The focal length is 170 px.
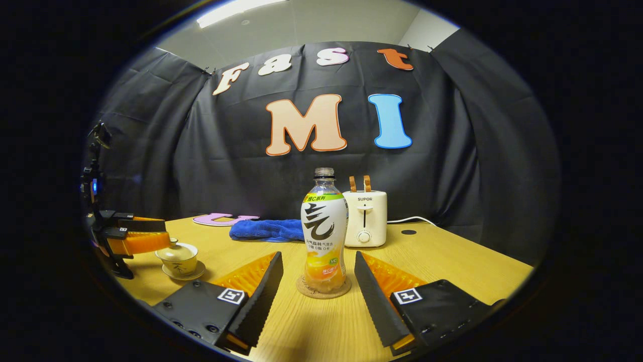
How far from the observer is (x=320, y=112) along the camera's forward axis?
2.282 ft

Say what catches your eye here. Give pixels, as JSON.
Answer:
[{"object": "water bottle", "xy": [324, 231]}, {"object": "table", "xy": [451, 267]}]

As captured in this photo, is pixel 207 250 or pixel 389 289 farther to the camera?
pixel 207 250

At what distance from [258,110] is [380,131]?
2.153 ft

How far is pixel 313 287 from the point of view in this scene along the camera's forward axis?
0.637 ft

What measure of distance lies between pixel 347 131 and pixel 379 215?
1.497ft

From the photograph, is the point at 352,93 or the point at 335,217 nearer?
the point at 335,217

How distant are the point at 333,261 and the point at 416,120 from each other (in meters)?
0.70

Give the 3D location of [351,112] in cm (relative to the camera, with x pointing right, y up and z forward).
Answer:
(13.5, 37.3, 66.1)

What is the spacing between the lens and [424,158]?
565 millimetres

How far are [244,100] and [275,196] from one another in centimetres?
71.0

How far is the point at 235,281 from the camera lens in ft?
0.27

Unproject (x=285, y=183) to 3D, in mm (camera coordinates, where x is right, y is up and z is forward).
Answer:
(-173, 9, 733)

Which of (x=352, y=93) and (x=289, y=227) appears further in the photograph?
(x=352, y=93)

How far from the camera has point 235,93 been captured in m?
0.81

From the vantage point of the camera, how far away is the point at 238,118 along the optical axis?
790 millimetres

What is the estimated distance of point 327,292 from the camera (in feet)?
0.62

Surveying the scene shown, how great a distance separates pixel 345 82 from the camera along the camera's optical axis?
0.67 metres
